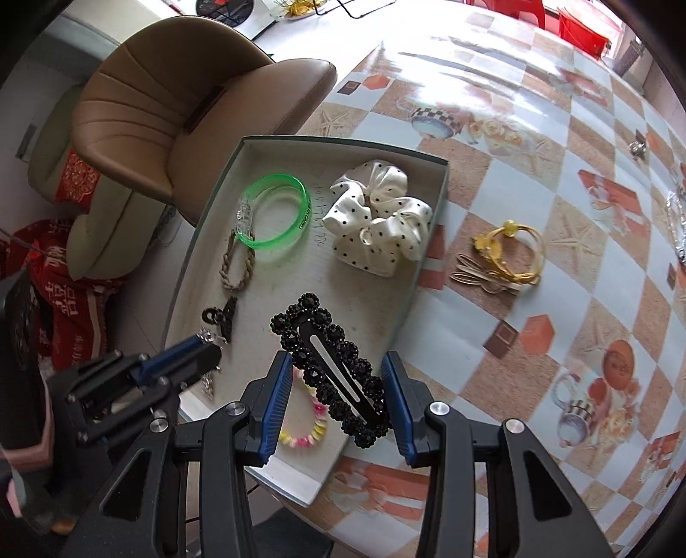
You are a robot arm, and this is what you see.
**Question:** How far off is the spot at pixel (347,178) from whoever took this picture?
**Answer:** approximately 20.0 cm

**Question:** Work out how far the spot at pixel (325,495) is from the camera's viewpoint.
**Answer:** approximately 19.2 cm

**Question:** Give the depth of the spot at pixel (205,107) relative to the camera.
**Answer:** approximately 52.0 cm

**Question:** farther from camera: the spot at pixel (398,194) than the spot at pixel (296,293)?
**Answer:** no

